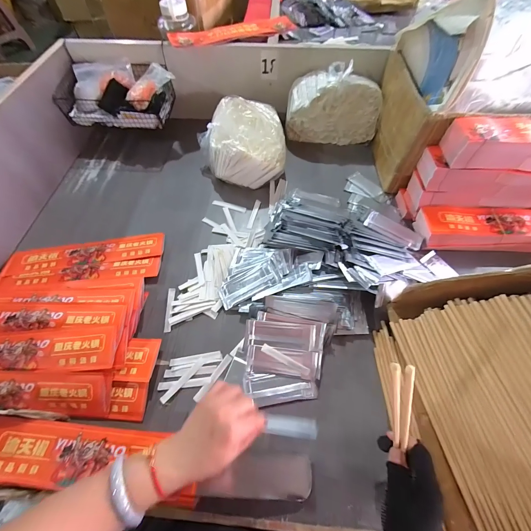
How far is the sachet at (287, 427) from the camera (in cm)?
37.9
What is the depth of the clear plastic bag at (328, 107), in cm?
74.5
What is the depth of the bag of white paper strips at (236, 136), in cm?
70.0
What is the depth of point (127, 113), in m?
0.674
